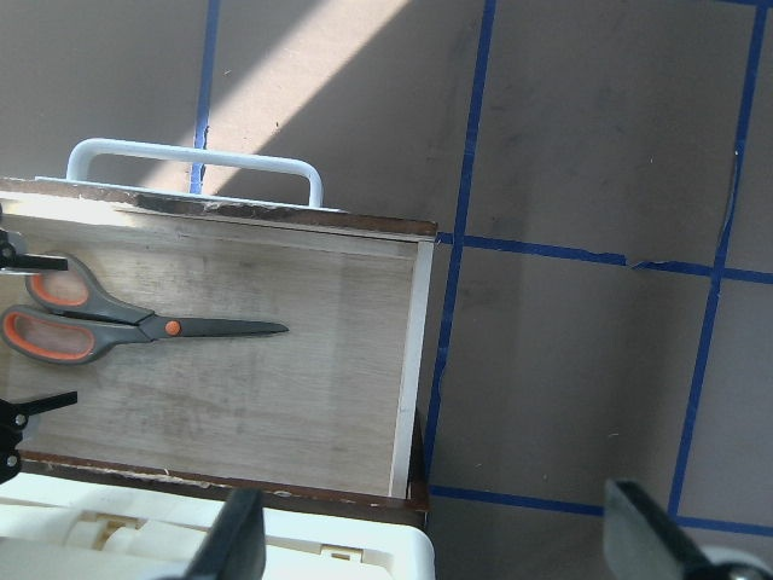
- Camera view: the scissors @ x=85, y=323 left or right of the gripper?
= left
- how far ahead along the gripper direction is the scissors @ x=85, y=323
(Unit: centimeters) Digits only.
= 22.6
